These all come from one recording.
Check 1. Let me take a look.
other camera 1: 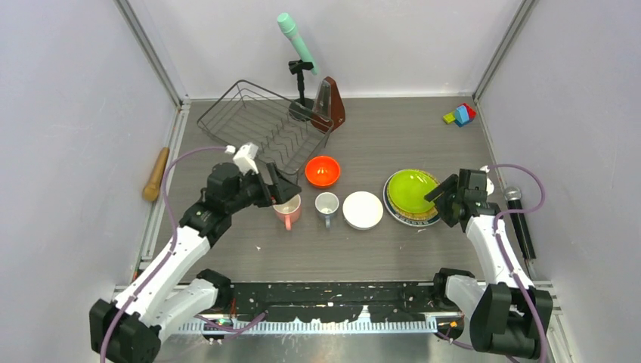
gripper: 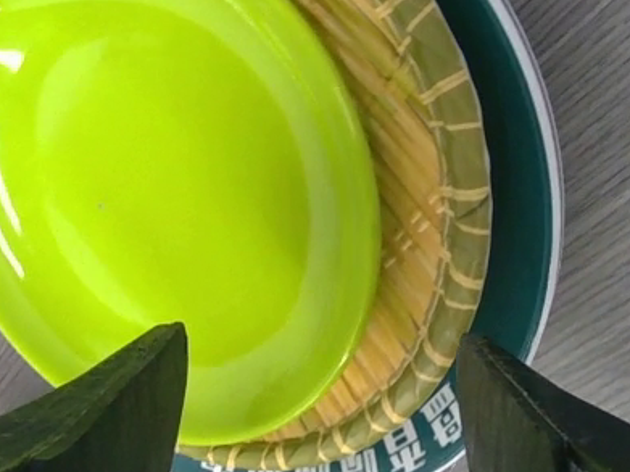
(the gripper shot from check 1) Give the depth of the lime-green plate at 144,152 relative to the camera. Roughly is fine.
Approx. 0.20 m
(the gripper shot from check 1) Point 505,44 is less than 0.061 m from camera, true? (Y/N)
N
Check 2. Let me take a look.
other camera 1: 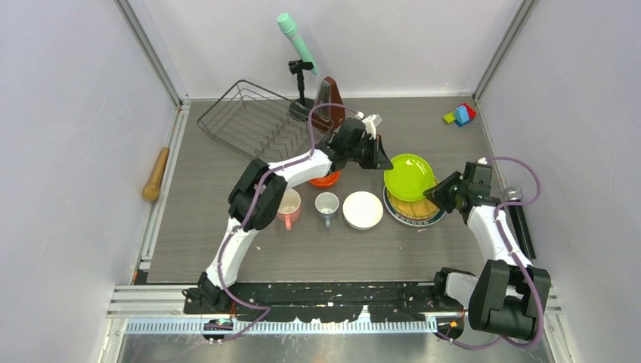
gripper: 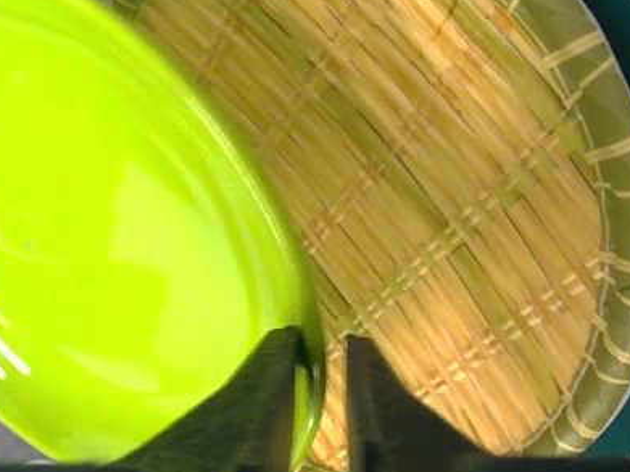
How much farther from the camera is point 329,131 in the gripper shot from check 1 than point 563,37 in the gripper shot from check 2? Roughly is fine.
0.03 m
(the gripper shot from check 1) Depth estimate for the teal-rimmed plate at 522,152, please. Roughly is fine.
Approx. 0.15 m
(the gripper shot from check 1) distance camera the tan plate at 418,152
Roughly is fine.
Approx. 0.16 m
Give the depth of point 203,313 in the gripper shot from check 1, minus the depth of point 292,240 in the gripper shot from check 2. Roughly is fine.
0.07 m
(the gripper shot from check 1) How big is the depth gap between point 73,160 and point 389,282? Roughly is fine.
Approx. 0.03 m
